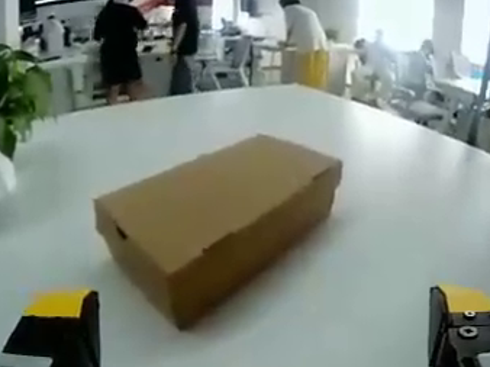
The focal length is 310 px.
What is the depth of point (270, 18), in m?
4.052
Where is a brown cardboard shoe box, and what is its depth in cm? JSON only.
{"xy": [197, 228], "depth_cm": 28.4}
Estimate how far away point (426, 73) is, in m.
2.949
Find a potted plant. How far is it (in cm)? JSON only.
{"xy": [7, 95], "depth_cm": 40.5}
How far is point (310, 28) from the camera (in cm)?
331.4
